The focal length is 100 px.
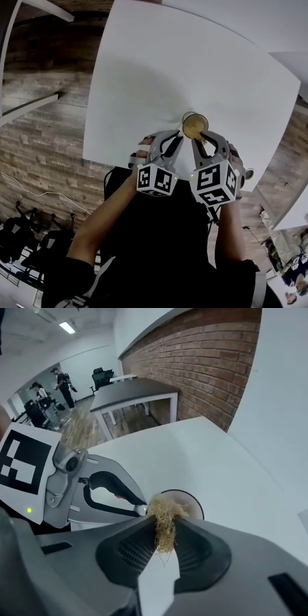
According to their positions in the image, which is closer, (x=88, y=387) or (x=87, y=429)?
(x=87, y=429)

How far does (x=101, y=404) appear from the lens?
2.482 ft

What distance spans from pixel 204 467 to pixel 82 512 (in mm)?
291

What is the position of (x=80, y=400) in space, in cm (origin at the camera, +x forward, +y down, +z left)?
(356.8, -263.0, 320.1)

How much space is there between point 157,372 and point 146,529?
5.116ft

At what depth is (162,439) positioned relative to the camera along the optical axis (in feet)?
1.19

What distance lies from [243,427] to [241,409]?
67 mm

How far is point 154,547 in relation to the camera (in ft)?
0.31

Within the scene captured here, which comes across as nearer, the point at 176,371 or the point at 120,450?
the point at 120,450

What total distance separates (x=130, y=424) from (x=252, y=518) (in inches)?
78.09

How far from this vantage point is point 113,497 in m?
0.25

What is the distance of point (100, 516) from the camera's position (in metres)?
0.11

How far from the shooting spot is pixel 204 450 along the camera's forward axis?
0.31 meters

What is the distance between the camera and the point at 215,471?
0.849ft

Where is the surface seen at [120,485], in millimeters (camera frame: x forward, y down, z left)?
(150, 35, 51)

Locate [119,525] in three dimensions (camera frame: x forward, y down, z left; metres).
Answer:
(0.076, 0.053, 0.030)

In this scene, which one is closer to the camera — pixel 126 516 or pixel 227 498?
pixel 126 516

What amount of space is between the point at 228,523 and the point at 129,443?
15.02 inches

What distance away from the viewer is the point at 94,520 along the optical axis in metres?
0.10

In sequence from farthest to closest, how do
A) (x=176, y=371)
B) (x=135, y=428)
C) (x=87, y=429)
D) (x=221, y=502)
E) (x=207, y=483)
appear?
(x=87, y=429)
(x=135, y=428)
(x=176, y=371)
(x=207, y=483)
(x=221, y=502)

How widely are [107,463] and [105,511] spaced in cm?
6.7

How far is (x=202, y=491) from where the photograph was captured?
0.757 feet

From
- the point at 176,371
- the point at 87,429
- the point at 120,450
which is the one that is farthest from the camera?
the point at 87,429
